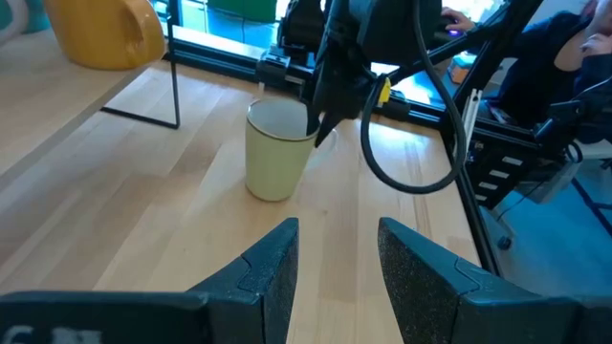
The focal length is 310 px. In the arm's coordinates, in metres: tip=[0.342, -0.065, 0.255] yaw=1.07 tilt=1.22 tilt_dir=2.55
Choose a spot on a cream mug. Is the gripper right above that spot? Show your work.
Cream mug: pixel (279, 142)
Going straight down, the gripper lands: below the image
Gap right in the image ≈ -0.014 m
Gap up in the image ≈ 0.233 m
Image right, in the arm's axes = (cos(yaw), sin(yaw)) = (cos(1.07), sin(1.07)) = (0.480, 0.877)
Image up, in the arm's axes = (-sin(yaw), cos(yaw)) = (-0.877, 0.480)
Move = gap right × image right + gap up × image up = -0.014 × (0.480, 0.877) + 0.233 × (-0.877, 0.480) = (-0.211, 0.100) m
Target = tip + move = (0.342, -0.065) + (-0.211, 0.100) = (0.131, 0.035) m
Distance to move = √((-0.211)² + 0.100²) = 0.233 m
Lined up (within 0.02 m)? 0.233 ≥ 0.02, so no
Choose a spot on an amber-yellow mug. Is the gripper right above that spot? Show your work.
Amber-yellow mug: pixel (109, 33)
Going straight down, the gripper lands: below the image
Gap right in the image ≈ -0.208 m
Gap up in the image ≈ 0.266 m
Image right, in the arm's axes = (cos(yaw), sin(yaw)) = (cos(1.07), sin(1.07)) = (0.480, 0.877)
Image up, in the arm's axes = (-sin(yaw), cos(yaw)) = (-0.877, 0.480)
Move = gap right × image right + gap up × image up = -0.208 × (0.480, 0.877) + 0.266 × (-0.877, 0.480) = (-0.333, -0.055) m
Target = tip + move = (0.342, -0.065) + (-0.333, -0.055) = (0.009, -0.120) m
Distance to move = √((-0.333)² + (-0.055)²) = 0.338 m
Lined up (within 0.02 m)? 0.338 ≥ 0.02, so no
